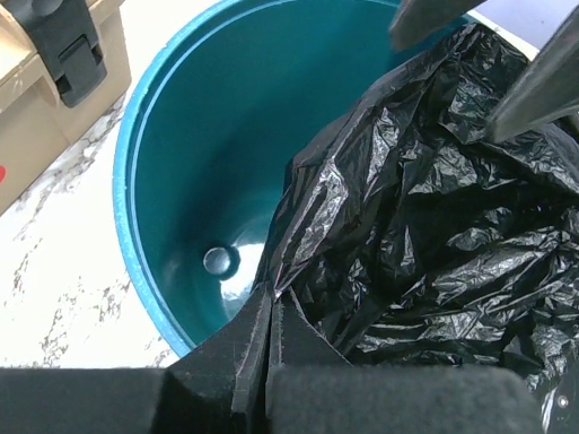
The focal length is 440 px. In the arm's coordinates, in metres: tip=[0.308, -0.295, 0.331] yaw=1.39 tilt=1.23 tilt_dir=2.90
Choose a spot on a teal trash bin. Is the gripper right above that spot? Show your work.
Teal trash bin: at (277, 60)
Where the gripper would land: (274, 294)
Gap right in the image ≈ 0.008 m
Gap up in the image ≈ 0.171 m
Image right, in the arm's axes = (cos(yaw), sin(yaw)) = (cos(1.39), sin(1.39)) = (0.180, 0.984)
Image up, in the arm's axes = (-sin(yaw), cos(yaw)) = (-0.984, 0.180)
Move = gap right × image right + gap up × image up = 0.008 × (0.180, 0.984) + 0.171 × (-0.984, 0.180) = (-0.167, 0.039) m
New position = tip + move = (0.308, -0.295) + (-0.167, 0.039) = (0.141, -0.256) m
Length of the move = √((-0.167)² + 0.039²) = 0.171 m
Lined up (within 0.02 m)? 0.171 ≥ 0.02, so no
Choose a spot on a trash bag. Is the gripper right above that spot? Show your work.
Trash bag: at (428, 243)
Where the gripper would land: (274, 294)
Gap right in the image ≈ 0.073 m
Gap up in the image ≈ 0.032 m
Image right, in the arm's axes = (cos(yaw), sin(yaw)) = (cos(1.39), sin(1.39)) = (0.180, 0.984)
Image up, in the arm's axes = (-sin(yaw), cos(yaw)) = (-0.984, 0.180)
Move = gap right × image right + gap up × image up = 0.073 × (0.180, 0.984) + 0.032 × (-0.984, 0.180) = (-0.018, 0.078) m
New position = tip + move = (0.308, -0.295) + (-0.018, 0.078) = (0.290, -0.217) m
Length of the move = √((-0.018)² + 0.078²) = 0.080 m
Lined up (within 0.02 m)? 0.080 ≥ 0.02, so no
